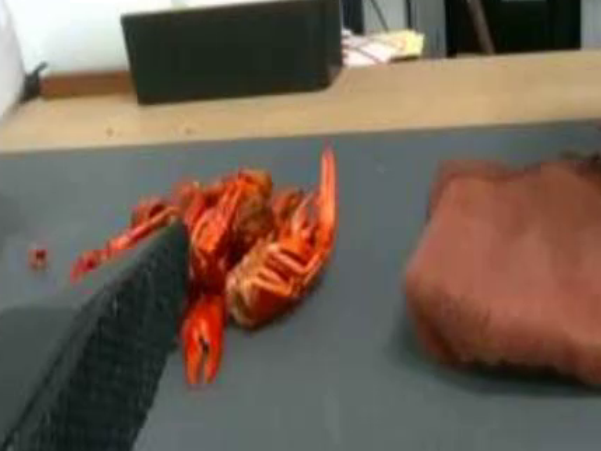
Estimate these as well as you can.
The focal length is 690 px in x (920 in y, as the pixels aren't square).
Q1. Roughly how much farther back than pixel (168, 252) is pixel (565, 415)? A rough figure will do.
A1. Relative to pixel (168, 252), pixel (565, 415) is further back by 0.15 meters.

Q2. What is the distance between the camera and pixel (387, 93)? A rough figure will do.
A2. The picture puts pixel (387, 93) at a depth of 0.72 meters.

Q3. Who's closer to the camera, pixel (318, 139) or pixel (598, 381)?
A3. Weighing pixel (318, 139) against pixel (598, 381) for camera distance, the nearer is pixel (598, 381).

